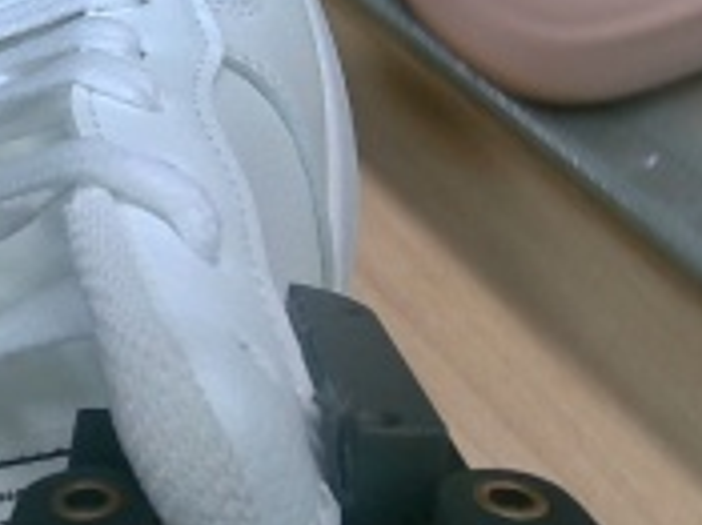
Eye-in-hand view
Q1. quick q: point <258, 438> under 20 cm from the cam?
A1. yep

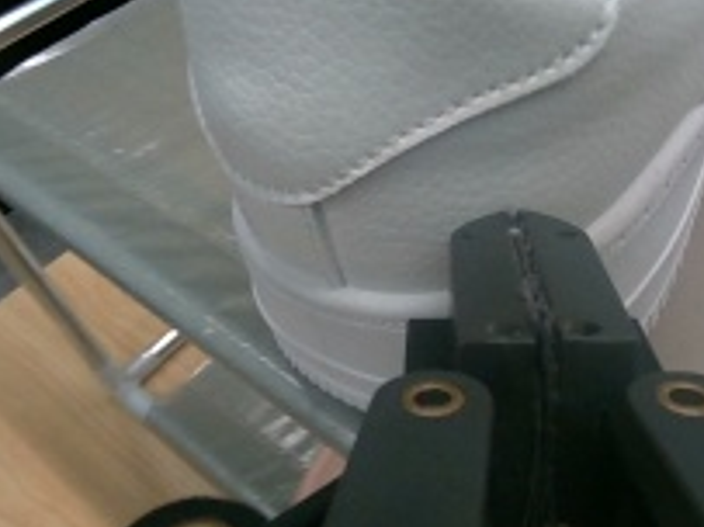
Q2. quick q: point <50, 60> under 60 cm from the cam?
A2. yep

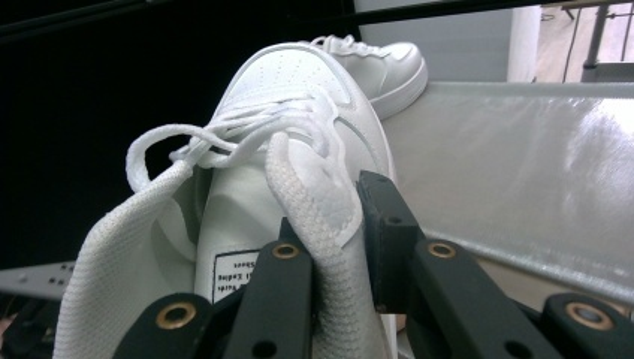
Q3. quick q: point <561, 93> under 60 cm from the cam?
A3. yep

